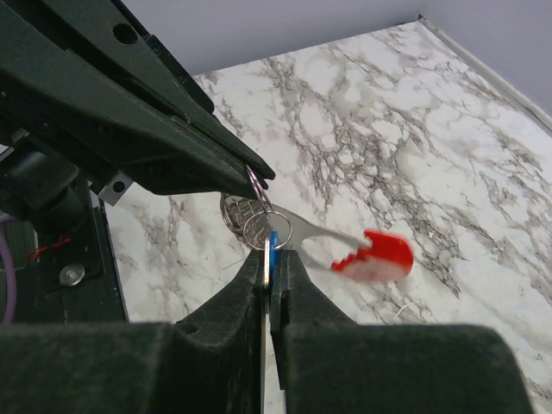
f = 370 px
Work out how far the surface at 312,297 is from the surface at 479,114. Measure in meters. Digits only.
0.668

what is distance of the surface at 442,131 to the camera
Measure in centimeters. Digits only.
61.0

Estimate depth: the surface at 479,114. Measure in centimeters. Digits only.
63.5

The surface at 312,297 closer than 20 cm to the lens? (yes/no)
Yes

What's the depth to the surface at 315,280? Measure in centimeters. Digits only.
46.6

